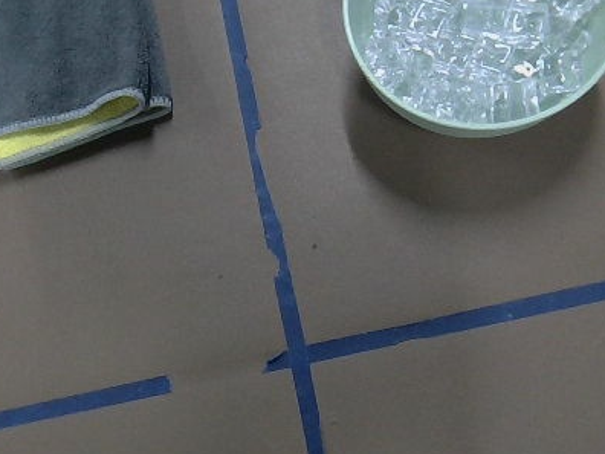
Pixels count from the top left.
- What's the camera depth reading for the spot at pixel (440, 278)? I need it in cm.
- approximately 37.8 centimetres
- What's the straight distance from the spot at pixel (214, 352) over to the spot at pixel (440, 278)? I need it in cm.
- approximately 12.8 centimetres
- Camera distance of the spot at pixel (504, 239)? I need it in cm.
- approximately 37.9 centimetres
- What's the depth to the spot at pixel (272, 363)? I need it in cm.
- approximately 37.5 centimetres
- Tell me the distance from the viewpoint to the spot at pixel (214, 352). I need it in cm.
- approximately 38.0 centimetres
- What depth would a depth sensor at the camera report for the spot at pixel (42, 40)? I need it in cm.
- approximately 42.0 centimetres
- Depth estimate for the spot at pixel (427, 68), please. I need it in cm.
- approximately 36.8 centimetres
